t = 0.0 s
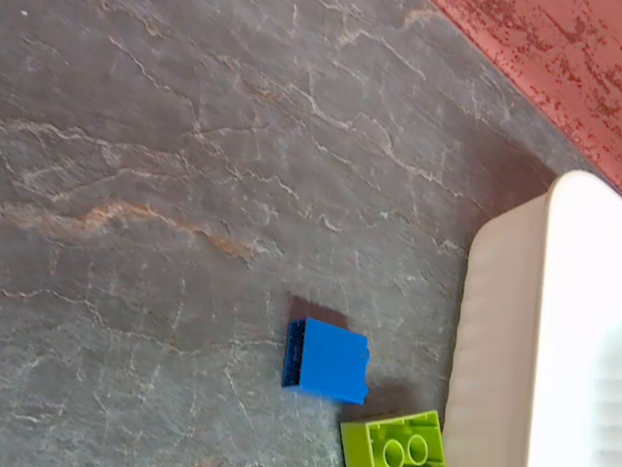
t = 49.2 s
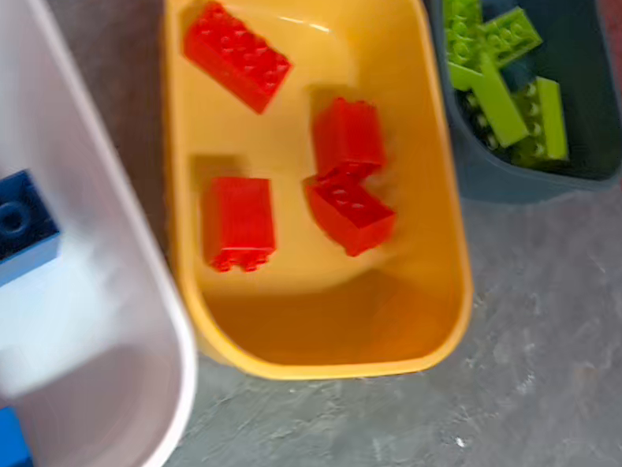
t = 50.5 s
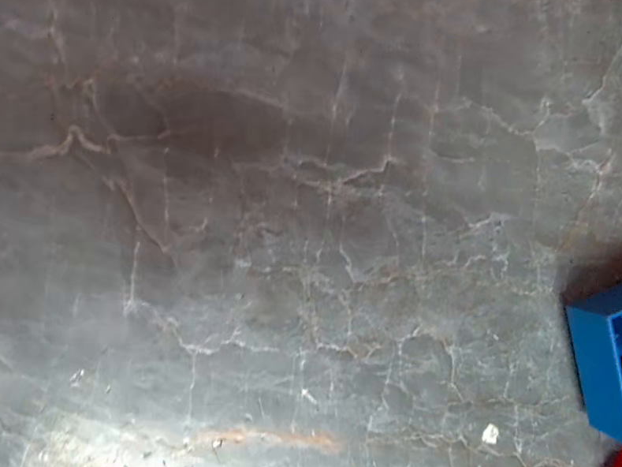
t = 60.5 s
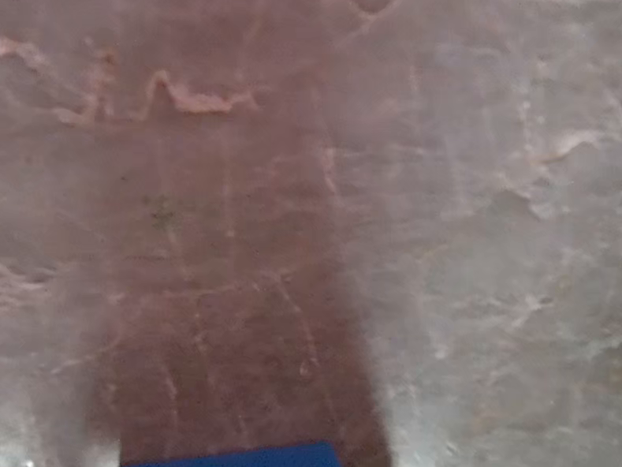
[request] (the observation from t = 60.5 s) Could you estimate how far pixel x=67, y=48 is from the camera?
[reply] Maybe 3.0 inches.
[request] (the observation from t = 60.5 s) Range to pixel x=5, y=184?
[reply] The depth is 3.0 inches.
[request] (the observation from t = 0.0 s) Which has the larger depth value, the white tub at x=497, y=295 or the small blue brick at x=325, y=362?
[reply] It's the white tub.
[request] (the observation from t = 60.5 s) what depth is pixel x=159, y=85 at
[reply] 3.1 inches, roughly.
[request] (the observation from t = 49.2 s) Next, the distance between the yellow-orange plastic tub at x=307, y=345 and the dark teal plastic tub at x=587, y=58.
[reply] It's about 12.1 inches.
